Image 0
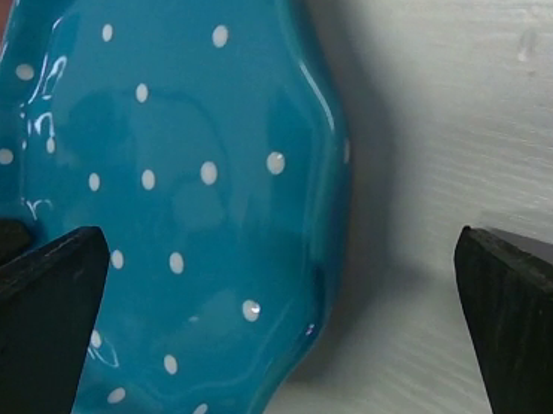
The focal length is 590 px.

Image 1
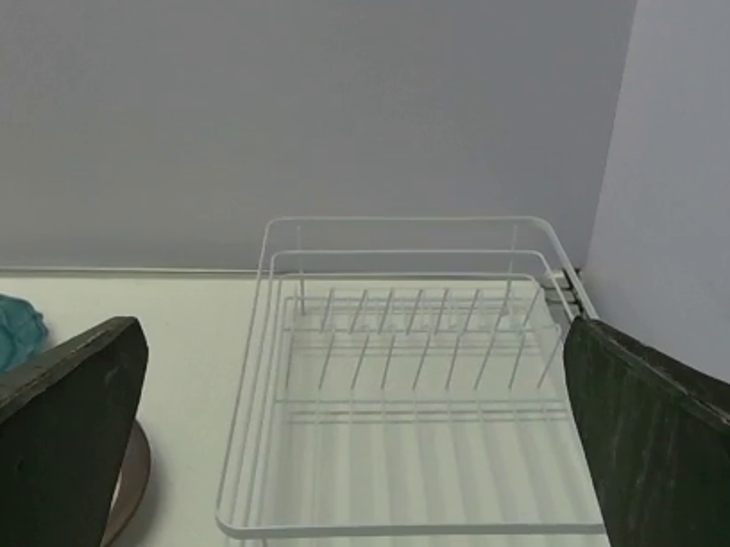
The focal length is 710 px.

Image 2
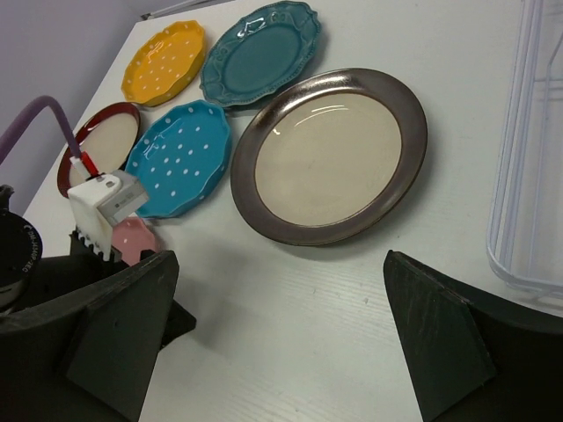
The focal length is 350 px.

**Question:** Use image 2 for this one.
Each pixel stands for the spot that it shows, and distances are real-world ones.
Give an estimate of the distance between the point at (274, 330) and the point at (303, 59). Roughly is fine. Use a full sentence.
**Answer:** Between the point at (274, 330) and the point at (303, 59), the distance is 348 millimetres.

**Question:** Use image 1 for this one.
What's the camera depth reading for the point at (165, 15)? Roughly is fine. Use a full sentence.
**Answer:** The estimated depth of the point at (165, 15) from the camera is 721 millimetres.

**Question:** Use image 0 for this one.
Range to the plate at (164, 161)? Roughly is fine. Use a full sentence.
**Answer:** Relative to the camera, the plate at (164, 161) sits at a depth of 213 millimetres.

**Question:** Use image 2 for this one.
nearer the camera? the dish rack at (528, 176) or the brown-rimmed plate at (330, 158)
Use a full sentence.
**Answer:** Of the two, the dish rack at (528, 176) and the brown-rimmed plate at (330, 158), the one nearest the camera is the dish rack.

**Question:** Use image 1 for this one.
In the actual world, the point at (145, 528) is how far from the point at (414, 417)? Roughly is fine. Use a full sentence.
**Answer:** The distance from the point at (145, 528) to the point at (414, 417) is 251 millimetres.

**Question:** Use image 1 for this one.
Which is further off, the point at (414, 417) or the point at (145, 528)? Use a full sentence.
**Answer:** Between the point at (414, 417) and the point at (145, 528), the one lying at greater depth is the point at (414, 417).

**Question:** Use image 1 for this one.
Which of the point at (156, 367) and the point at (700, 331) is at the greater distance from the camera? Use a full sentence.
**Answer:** Given the point at (156, 367) and the point at (700, 331), the farther one from the lens is the point at (156, 367).

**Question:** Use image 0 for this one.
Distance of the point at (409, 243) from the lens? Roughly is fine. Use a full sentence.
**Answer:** Measured from the camera, the point at (409, 243) is 163 millimetres away.

